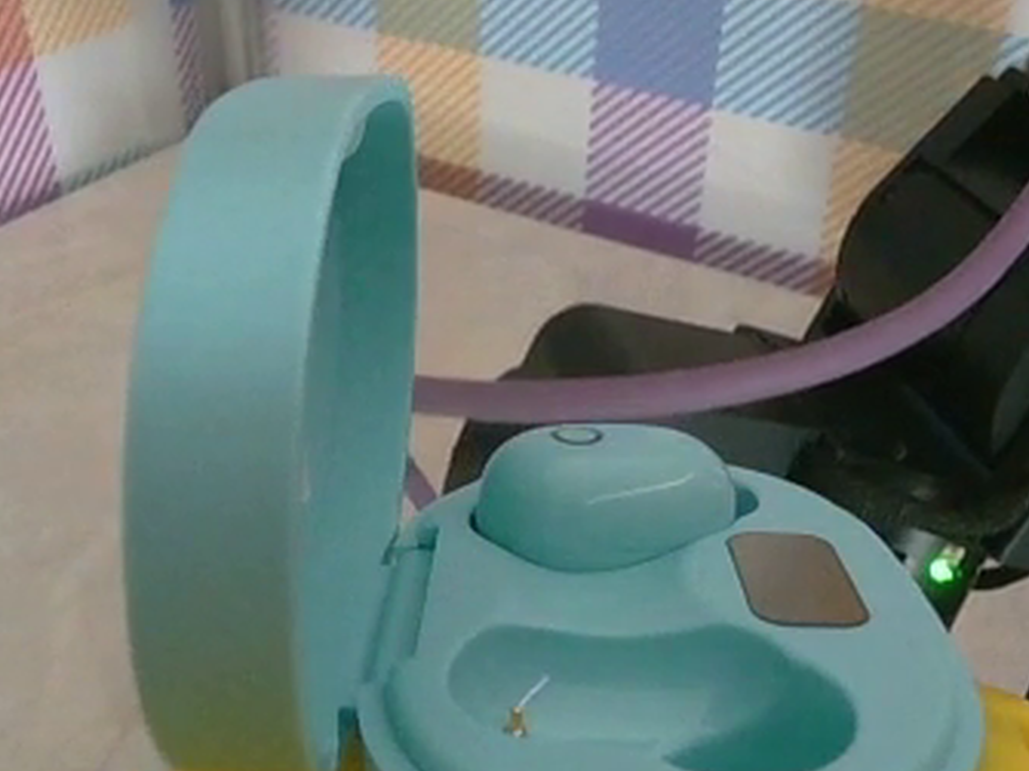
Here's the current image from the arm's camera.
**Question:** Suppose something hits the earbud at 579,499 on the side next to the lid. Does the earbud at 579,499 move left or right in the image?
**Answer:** right

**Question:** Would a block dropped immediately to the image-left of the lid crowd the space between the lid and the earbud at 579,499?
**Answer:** no

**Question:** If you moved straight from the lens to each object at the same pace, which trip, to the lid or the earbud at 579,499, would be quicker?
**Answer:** the lid

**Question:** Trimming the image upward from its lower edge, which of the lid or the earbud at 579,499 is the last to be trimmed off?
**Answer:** the lid

